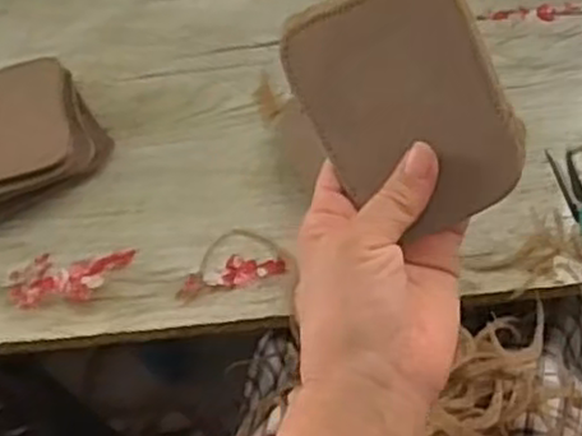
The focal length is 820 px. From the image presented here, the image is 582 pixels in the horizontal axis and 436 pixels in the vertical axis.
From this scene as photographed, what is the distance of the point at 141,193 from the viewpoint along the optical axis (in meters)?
0.55

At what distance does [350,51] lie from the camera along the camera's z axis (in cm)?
37.3

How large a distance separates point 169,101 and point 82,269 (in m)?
0.13

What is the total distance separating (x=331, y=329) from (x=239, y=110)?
270mm

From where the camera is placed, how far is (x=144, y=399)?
3.194ft

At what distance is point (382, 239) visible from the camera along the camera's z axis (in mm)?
341

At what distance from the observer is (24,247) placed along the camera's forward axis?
53.7 centimetres

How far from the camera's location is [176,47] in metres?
0.61

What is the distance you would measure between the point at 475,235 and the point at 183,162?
19.8 cm

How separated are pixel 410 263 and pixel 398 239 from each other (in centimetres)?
2.5

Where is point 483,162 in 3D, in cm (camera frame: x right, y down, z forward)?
(8.4, -2.4, 35.0)

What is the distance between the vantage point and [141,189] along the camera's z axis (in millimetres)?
549

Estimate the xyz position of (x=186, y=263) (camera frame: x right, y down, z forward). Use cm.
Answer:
(-6.0, 2.6, 51.3)

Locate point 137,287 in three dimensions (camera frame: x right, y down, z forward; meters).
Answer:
(-0.088, 0.040, 0.510)

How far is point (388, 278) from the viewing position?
33.2cm

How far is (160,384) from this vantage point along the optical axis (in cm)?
96.9
